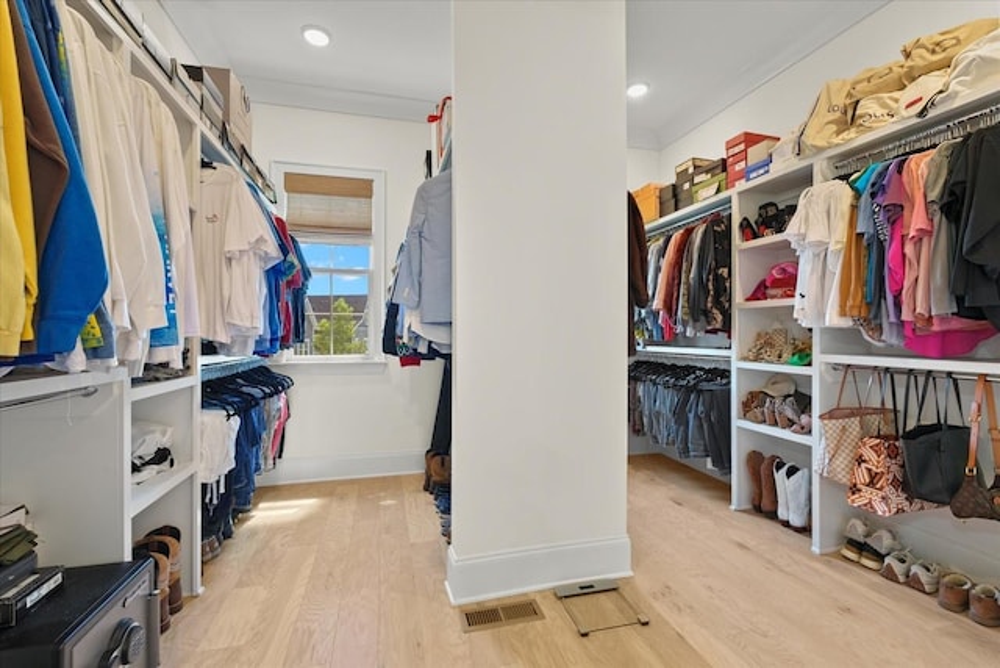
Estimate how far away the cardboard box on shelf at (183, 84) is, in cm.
172.8
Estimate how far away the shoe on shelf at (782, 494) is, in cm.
240.4
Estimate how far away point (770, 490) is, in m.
2.518
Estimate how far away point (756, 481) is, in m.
2.631
